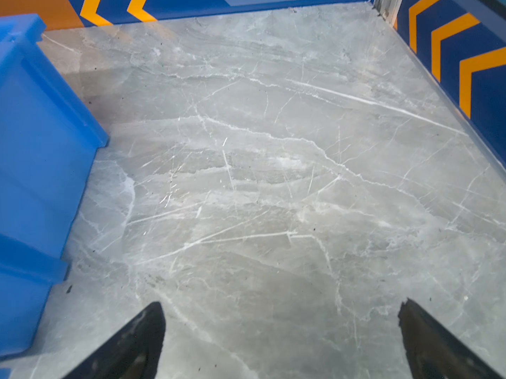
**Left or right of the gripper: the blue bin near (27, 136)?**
Left.

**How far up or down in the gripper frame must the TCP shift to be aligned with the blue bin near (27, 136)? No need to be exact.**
Up: 32 millimetres.

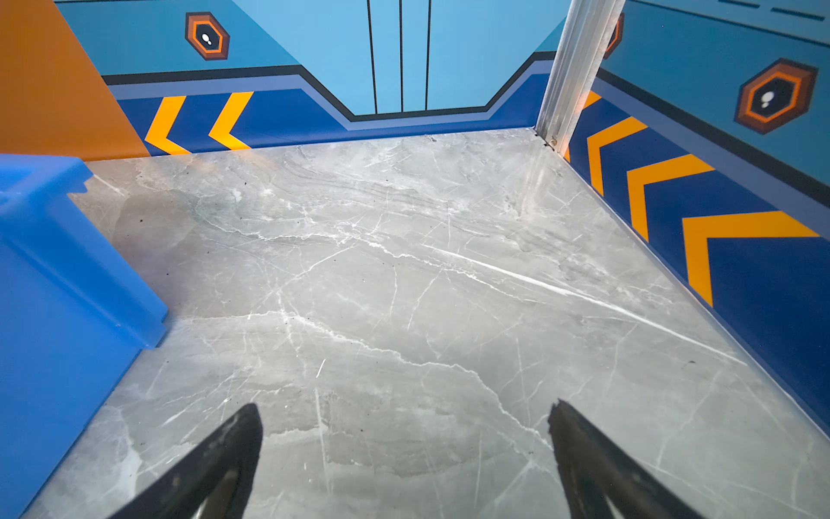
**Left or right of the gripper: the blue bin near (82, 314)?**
Left.

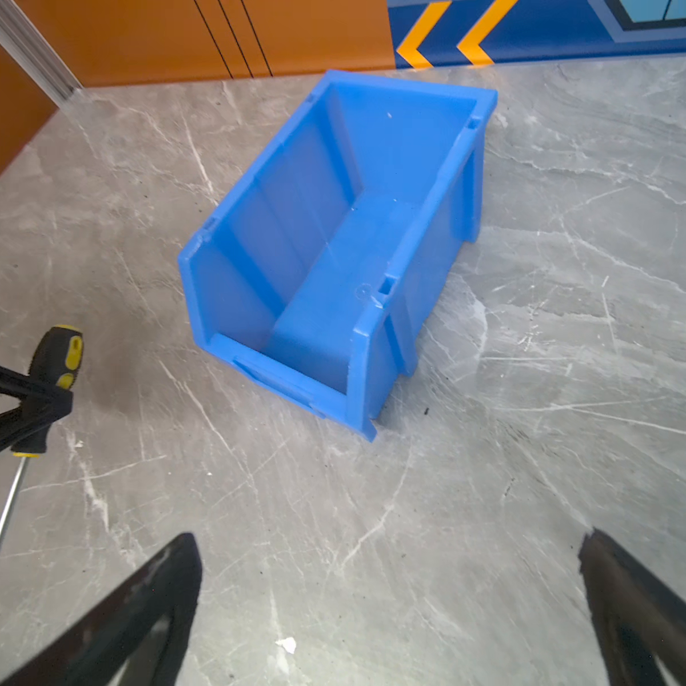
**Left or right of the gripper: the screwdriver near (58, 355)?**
Left.

